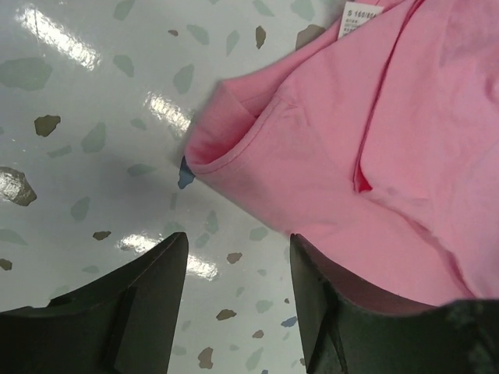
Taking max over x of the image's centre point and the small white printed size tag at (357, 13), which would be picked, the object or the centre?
The object.

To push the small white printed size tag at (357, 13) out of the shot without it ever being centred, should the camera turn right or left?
Left.

